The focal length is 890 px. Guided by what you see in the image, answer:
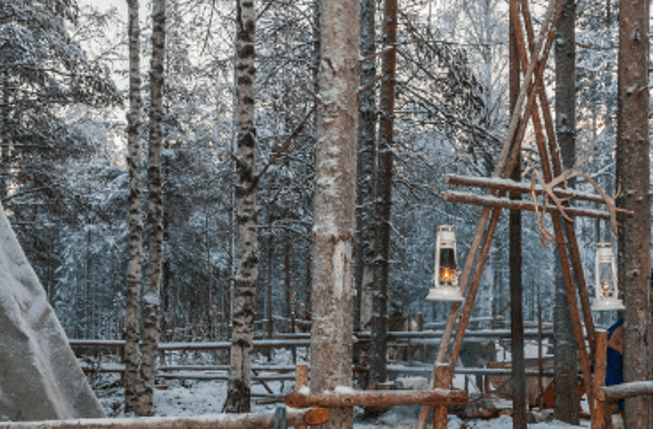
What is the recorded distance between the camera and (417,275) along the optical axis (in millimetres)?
33766

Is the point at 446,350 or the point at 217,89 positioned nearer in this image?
the point at 446,350

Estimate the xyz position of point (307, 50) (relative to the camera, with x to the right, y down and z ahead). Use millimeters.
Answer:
(-267, -2320, 12623)

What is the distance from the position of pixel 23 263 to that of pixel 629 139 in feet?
21.3

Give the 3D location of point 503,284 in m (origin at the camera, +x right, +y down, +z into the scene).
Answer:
(7.18, 2.86, 36.42)

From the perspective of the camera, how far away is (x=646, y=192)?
212 inches

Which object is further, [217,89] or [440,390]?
[217,89]

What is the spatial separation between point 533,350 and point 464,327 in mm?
17155

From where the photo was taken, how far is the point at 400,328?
57.6 ft

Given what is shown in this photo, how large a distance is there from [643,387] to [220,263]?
24.6 m

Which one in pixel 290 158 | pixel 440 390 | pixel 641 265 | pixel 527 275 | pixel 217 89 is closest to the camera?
pixel 440 390

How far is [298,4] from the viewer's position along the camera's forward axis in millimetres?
12126

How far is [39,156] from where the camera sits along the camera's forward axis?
16.3m

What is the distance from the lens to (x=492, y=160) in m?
10.9

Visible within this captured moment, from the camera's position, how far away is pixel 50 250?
892 inches

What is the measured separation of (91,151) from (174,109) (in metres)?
7.90

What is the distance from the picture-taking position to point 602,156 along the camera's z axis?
26.4 m

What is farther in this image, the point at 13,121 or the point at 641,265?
the point at 13,121

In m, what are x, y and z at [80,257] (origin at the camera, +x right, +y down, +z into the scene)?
(-8.69, 1.54, 31.32)

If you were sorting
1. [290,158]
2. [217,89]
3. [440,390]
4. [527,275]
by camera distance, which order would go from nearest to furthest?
[440,390]
[290,158]
[217,89]
[527,275]

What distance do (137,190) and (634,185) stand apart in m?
7.99

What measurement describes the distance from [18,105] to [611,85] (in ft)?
46.7

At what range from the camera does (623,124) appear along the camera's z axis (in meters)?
5.46
